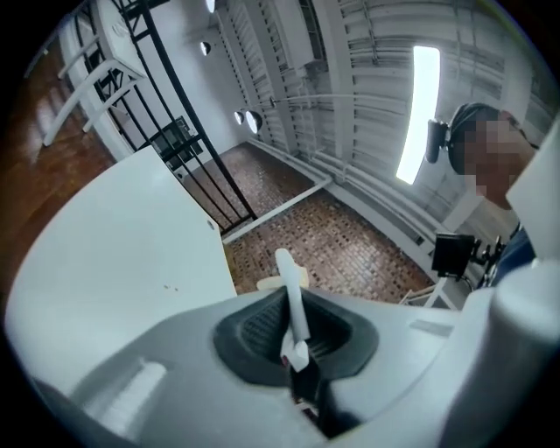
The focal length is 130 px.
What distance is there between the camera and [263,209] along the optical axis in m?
2.27

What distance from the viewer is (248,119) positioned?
7.436 ft

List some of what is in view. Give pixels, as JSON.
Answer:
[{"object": "white tissue", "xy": [290, 279]}]

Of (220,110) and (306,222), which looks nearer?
(306,222)

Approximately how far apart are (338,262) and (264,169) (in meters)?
2.70

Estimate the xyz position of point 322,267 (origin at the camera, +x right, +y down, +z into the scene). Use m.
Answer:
(0.470, 0.528, 1.458)

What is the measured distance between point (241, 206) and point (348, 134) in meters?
2.17

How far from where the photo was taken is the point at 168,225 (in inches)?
12.83

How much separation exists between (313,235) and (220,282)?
57.23 inches

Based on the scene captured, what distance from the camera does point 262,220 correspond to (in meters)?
1.92

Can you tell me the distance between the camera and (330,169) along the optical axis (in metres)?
2.08

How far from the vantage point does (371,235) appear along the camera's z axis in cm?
152.5

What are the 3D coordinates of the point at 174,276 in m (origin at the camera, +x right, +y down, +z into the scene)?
(-0.257, 0.131, 0.251)

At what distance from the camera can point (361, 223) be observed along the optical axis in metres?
1.67

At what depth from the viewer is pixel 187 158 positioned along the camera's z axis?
14.262 ft

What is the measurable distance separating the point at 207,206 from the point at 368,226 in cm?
311.1

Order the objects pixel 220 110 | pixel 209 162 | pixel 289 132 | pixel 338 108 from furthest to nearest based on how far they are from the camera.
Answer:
pixel 209 162, pixel 220 110, pixel 289 132, pixel 338 108

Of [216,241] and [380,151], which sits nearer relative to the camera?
[216,241]
